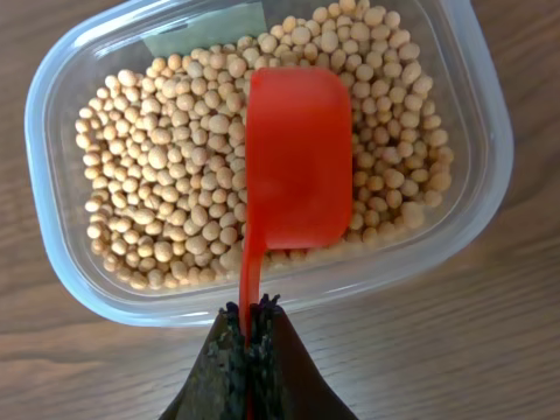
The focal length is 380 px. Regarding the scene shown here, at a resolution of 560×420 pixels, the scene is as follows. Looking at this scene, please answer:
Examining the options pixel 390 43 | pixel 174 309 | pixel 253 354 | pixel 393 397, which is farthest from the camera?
pixel 393 397

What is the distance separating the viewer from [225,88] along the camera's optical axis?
0.496 feet

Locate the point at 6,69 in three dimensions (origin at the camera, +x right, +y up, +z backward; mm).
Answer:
(-167, 86, -213)

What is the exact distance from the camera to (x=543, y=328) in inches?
7.40

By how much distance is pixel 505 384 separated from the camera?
0.613ft

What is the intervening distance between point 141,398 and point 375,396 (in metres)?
0.120

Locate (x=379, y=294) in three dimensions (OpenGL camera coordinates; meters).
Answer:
(0.049, -0.042, -0.193)

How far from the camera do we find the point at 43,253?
0.667 feet

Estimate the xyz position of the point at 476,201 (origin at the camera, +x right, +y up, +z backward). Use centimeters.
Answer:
(6.2, 0.3, -12.7)

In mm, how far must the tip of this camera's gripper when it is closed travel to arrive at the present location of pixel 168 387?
126

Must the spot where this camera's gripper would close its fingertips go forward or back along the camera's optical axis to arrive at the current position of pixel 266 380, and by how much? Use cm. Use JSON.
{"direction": "back", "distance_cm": 3.0}

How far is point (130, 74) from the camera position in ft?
0.494

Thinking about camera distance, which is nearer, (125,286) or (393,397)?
(125,286)

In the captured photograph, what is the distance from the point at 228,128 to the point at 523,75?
0.497 ft

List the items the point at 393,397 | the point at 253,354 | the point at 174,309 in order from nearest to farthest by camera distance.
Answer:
the point at 253,354 < the point at 174,309 < the point at 393,397

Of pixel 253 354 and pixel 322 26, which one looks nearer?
pixel 253 354

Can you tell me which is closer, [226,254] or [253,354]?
[253,354]

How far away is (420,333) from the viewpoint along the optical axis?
190mm

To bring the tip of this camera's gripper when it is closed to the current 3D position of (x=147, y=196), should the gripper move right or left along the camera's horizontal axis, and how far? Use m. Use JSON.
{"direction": "left", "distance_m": 0.043}

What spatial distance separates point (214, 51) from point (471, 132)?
10.1 cm

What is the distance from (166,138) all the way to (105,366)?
0.437 ft

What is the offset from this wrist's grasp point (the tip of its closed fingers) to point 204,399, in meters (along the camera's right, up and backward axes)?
(-0.002, 0.003, 0.034)

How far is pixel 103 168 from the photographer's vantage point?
151 millimetres

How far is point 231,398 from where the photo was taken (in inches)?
2.41

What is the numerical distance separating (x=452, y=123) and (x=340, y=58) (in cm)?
4.8

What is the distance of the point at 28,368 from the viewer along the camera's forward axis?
0.652ft
